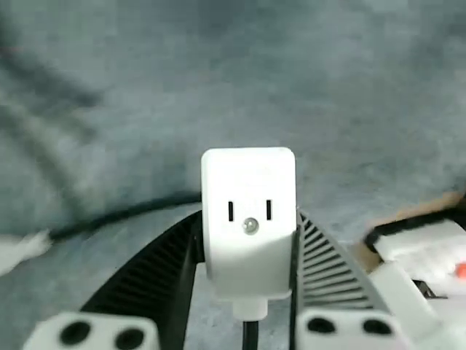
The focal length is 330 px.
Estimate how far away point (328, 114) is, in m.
0.174
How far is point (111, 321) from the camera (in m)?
0.075
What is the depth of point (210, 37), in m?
0.147
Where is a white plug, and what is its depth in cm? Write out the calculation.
Location: (248, 182)
Edges: (203, 235), (292, 233)
Span in the image = √((292 - 203)² + (235 - 233)²) = 89 px
True span ≈ 3.1 cm
Depth = focal length · true span / span in the image = 330 · 3.1 / 89 = 11.5 cm
